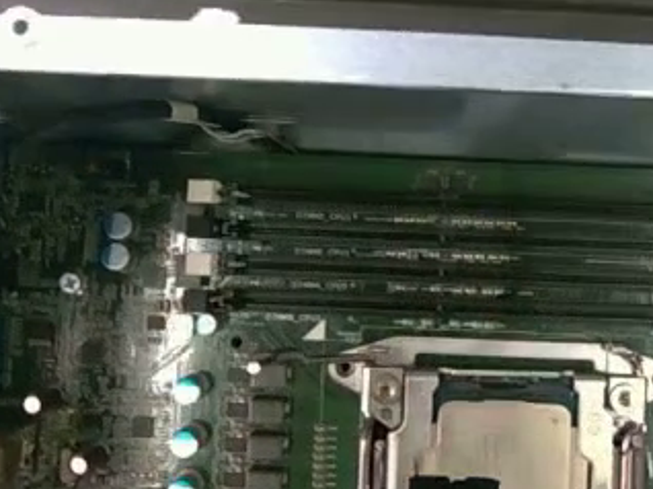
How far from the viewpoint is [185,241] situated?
0.23 m

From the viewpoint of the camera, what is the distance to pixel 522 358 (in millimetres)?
238

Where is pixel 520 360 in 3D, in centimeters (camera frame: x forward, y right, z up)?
(23.8, 5.7, -3.4)

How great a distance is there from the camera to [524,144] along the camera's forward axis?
0.21 meters

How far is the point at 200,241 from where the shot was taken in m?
0.23

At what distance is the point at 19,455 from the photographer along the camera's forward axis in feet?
0.80

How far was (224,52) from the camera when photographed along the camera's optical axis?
0.10 m

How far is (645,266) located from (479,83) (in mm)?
162

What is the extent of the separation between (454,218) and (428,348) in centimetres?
3.9

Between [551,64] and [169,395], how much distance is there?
0.18 m

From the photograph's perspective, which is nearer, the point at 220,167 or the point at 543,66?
the point at 543,66

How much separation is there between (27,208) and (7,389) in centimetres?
5.3

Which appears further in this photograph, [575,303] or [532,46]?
[575,303]

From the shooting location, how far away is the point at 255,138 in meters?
0.24

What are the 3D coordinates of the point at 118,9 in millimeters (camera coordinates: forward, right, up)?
(97, -24, 28)

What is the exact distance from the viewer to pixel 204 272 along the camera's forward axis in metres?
0.23

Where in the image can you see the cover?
(376,455)
